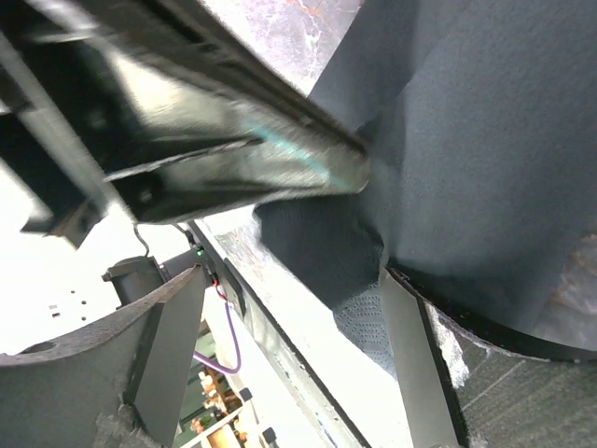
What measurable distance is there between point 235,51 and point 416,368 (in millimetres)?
107

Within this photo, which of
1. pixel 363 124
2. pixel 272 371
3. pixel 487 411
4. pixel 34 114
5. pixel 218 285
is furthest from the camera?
pixel 218 285

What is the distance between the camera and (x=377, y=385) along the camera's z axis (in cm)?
22.7

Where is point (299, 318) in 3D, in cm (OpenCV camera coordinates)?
(0.3, 7.9, 30.6)

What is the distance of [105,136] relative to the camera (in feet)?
0.348

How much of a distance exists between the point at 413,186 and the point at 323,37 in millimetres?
65

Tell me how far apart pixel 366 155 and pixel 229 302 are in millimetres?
430

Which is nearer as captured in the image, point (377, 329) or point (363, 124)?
point (363, 124)

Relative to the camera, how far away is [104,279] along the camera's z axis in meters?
0.432

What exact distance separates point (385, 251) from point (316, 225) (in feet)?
0.120

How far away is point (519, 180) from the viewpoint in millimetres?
93

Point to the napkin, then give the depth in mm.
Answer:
(466, 140), 102 mm

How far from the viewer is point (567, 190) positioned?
0.279ft

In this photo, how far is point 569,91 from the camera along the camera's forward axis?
0.077 metres

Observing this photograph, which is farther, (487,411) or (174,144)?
(174,144)

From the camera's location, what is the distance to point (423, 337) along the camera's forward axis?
3.95 inches

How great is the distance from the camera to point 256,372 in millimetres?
628

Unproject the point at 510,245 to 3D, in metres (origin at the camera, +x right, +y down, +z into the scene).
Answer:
(0.060, 0.006, 0.102)
